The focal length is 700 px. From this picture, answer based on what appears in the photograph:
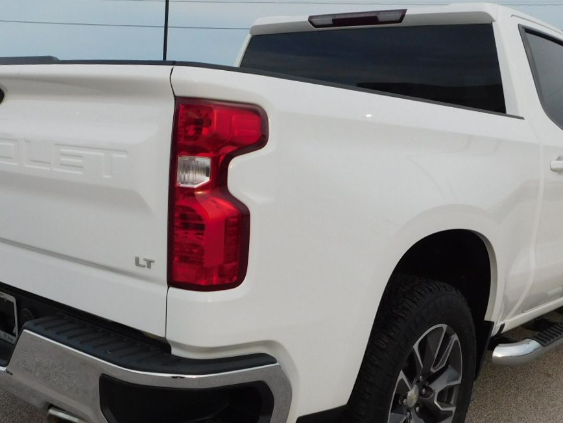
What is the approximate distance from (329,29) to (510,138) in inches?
50.0

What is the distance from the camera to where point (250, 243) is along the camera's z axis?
180cm

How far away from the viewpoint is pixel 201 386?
5.74 ft

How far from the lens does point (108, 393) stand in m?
1.80

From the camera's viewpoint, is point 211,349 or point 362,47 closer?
point 211,349

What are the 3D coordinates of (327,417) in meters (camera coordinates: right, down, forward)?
(0.14, 0.64, 2.14)

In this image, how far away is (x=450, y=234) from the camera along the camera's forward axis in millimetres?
2672

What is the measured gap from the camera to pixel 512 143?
2.89 metres

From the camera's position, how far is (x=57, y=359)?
1870 millimetres

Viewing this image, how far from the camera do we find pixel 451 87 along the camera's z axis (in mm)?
3344

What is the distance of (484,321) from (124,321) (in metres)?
1.71

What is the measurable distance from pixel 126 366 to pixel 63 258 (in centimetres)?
46

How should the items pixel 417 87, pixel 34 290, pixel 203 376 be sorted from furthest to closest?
pixel 417 87 > pixel 34 290 > pixel 203 376

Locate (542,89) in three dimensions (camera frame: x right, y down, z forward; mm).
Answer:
(1234, -574, 3386)

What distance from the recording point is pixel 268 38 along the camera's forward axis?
13.5ft

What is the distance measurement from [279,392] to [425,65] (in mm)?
2029

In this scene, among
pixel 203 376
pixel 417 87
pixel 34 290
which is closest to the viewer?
pixel 203 376

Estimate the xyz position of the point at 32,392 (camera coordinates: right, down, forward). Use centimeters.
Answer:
(-72, 52, 199)

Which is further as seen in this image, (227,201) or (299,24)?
(299,24)

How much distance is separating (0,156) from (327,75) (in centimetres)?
195

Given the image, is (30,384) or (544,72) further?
(544,72)

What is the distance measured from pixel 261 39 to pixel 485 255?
1.98m

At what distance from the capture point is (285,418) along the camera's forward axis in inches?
76.7
